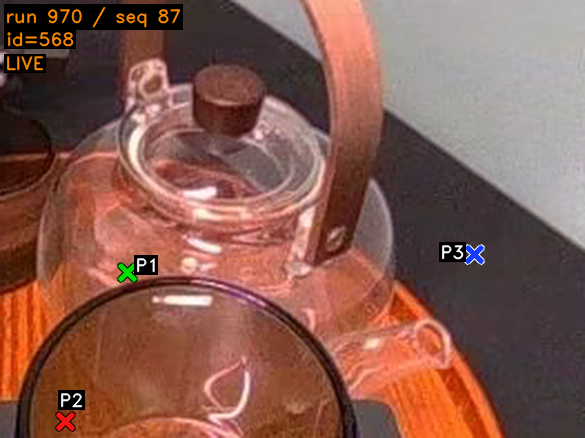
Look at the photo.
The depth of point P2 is 191 millimeters.
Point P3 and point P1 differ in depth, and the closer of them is point P1.
